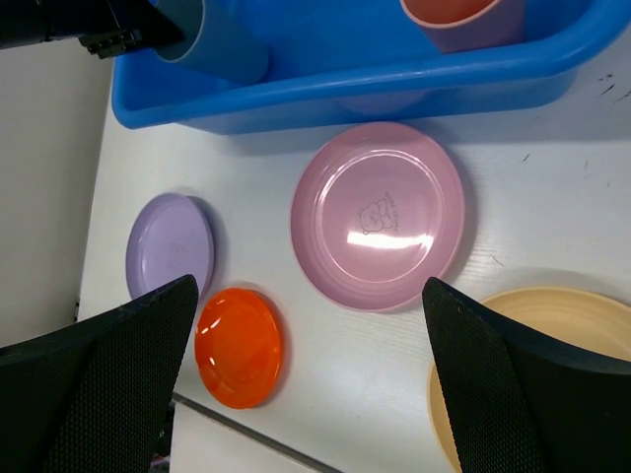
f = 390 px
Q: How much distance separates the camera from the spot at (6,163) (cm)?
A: ~68.6 cm.
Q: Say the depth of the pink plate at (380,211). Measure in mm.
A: ~419 mm.
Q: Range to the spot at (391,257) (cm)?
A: ~40.7 cm.
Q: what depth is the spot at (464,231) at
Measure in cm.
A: ~37.3 cm.
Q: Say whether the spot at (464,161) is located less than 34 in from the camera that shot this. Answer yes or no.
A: Yes.
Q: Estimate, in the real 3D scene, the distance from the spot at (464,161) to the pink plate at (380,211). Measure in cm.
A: ~10.0 cm.
